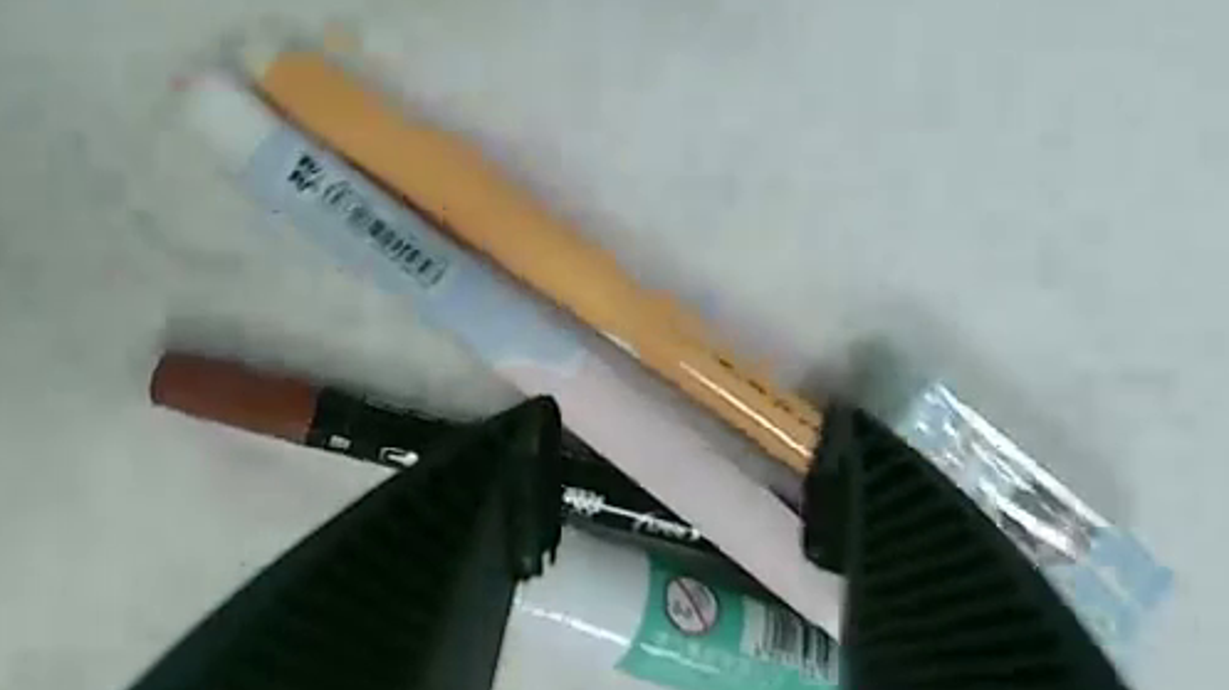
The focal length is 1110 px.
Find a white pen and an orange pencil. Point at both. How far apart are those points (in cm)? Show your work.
White pen: pixel (367, 226), depth ≈ 18.0 cm
Orange pencil: pixel (530, 253), depth ≈ 18.4 cm
Offset in the image plane ≈ 2.6 cm
Depth offset = 18.4 - 18.0 = 0.4 cm
Total distance = √(offset in the image plane² + depth offset²) = √(2.6² + 0.4²) = 2.6 cm
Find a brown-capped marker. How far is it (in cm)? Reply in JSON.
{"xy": [268, 401], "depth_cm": 18.0}
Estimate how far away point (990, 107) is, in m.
0.195
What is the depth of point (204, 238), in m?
0.183
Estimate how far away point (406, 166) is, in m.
0.181
